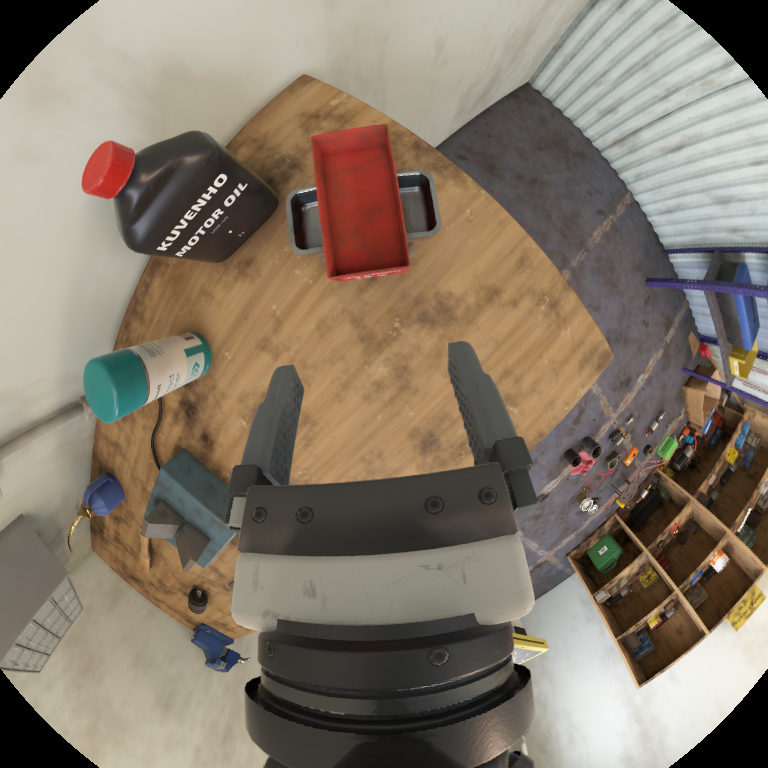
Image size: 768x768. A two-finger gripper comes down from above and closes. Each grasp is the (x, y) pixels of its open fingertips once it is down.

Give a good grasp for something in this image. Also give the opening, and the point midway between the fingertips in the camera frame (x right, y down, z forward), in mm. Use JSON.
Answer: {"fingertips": [[109, 342], [134, 422]], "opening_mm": 84, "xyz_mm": [-261, -1, 200]}

